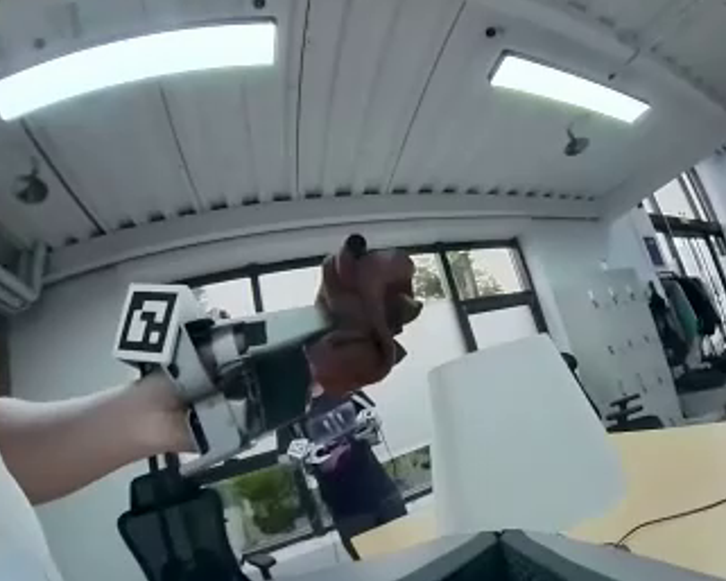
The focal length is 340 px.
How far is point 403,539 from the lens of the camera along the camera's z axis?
0.759 m

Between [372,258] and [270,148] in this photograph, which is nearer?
[372,258]

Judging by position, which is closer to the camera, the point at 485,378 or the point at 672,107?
the point at 485,378

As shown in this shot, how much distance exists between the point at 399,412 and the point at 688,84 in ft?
11.144

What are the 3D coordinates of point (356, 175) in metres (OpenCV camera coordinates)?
(-0.078, -0.877, 2.737)

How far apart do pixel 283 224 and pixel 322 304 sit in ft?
8.510

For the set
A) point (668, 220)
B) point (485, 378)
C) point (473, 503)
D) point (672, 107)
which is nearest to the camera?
point (473, 503)

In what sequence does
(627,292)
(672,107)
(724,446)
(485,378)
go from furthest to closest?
1. (627,292)
2. (672,107)
3. (724,446)
4. (485,378)

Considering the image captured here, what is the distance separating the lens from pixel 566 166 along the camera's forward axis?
2.869 m

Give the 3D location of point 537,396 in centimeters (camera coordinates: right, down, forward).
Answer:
(14.3, 8.8, 25.2)

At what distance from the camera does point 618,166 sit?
2843mm

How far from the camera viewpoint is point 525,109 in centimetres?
220.6

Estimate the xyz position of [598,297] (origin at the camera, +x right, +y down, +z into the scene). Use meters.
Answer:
(2.001, -0.019, 2.513)

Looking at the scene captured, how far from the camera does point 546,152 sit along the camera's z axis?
8.762 feet

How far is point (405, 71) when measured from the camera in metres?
1.910

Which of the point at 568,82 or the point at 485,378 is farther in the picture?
the point at 568,82

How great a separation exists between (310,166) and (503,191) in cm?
180.3

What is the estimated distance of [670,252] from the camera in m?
3.417

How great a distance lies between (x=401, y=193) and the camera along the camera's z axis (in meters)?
3.031

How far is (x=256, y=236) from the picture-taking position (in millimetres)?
2871

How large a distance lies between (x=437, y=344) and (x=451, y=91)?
198.0 centimetres

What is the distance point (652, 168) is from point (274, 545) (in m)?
4.982

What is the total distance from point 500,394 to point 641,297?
3.446 meters
